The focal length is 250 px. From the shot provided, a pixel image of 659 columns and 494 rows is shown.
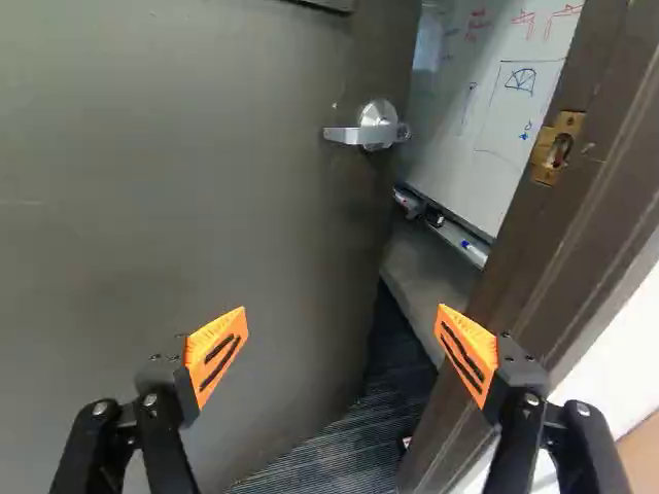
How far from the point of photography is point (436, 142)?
919 millimetres

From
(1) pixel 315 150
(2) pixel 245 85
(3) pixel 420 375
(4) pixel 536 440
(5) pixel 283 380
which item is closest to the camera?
(4) pixel 536 440

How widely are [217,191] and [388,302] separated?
53.03 inches

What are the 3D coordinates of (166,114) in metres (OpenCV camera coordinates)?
(-0.203, -0.168, 0.286)

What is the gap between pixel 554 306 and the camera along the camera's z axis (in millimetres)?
262

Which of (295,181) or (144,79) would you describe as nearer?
(144,79)

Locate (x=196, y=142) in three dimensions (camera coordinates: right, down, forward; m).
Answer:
(-0.183, -0.148, 0.315)

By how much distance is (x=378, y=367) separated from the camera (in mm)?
1170

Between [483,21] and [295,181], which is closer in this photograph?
[295,181]

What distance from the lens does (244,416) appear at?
0.638 m

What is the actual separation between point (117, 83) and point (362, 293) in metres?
0.593

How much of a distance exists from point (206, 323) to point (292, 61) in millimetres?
443

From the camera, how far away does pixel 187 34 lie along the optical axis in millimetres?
263

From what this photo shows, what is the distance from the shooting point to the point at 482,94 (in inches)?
27.69

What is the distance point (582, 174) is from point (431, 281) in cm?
97.6

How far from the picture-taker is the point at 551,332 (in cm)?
27.0

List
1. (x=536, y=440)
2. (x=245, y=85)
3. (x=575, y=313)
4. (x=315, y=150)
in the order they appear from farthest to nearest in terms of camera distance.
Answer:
(x=315, y=150) > (x=245, y=85) > (x=575, y=313) > (x=536, y=440)

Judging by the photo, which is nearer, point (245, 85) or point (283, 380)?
point (245, 85)

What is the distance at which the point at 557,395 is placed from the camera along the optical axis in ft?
1.047

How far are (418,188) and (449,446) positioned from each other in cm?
89.5

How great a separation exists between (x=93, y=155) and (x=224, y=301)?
0.893 ft

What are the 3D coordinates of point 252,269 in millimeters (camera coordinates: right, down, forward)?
(-155, 22, 448)

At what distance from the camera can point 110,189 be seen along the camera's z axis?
290 mm
